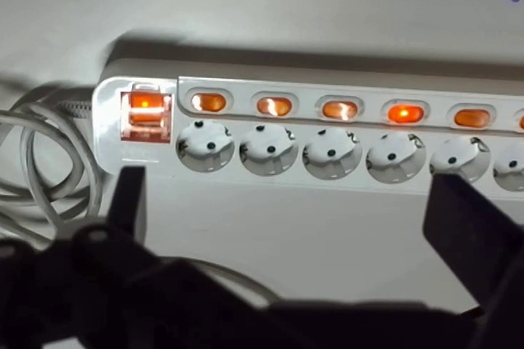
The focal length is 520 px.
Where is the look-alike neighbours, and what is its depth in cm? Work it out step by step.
Position in the image: (471, 118)
Edges: (453, 116), (491, 119)
Span in pixels = sqrt((491 - 453)^2 + (119 - 116)^2) = 38 px
Real span ≈ 2.3 cm
Distance from the camera = focal length * real span / span in pixels = 520 * 2.3 / 38 = 31.5 cm
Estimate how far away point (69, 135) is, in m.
0.354
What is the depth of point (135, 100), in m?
0.334
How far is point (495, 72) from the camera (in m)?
0.359
